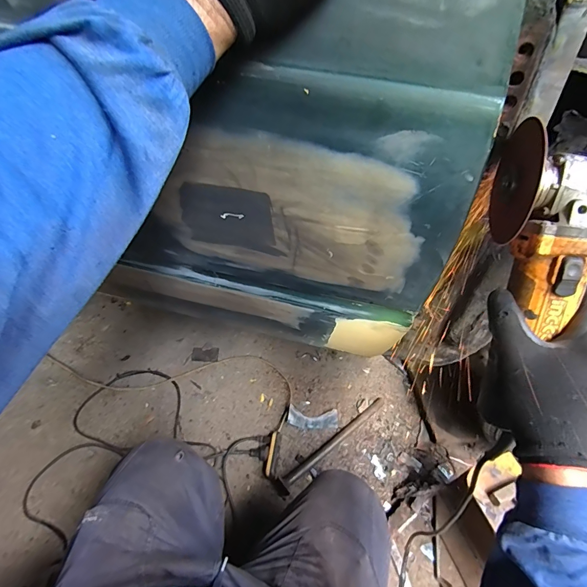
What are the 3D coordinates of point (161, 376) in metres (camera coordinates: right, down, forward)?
(-0.401, 0.256, 1.085)

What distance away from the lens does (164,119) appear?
216 millimetres

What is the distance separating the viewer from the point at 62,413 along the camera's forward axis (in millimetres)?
1007

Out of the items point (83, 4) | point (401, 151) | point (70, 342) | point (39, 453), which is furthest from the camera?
point (70, 342)

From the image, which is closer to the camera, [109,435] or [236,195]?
[236,195]

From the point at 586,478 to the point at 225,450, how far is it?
0.834 metres

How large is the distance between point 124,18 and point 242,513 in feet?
3.122

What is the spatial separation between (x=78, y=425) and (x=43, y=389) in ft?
0.549

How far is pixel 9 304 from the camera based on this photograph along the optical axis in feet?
0.624

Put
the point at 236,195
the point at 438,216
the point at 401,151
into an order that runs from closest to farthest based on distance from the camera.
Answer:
the point at 401,151 → the point at 438,216 → the point at 236,195

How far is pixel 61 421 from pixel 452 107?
1167 millimetres

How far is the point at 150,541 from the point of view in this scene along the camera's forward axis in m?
0.529

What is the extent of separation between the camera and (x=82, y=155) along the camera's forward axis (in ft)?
0.637

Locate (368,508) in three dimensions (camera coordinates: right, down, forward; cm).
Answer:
(13.0, 37.2, 60.1)

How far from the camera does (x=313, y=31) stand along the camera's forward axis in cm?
26.8

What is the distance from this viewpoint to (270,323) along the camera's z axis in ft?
1.907

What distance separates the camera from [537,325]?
0.314 meters

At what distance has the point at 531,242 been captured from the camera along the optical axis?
0.983ft

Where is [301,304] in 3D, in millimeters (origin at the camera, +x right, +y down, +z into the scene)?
(12, 16, 498)

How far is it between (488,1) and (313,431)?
37.58 inches

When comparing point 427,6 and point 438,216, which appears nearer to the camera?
point 427,6

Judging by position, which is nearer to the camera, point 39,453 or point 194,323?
point 39,453

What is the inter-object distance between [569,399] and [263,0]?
366 mm
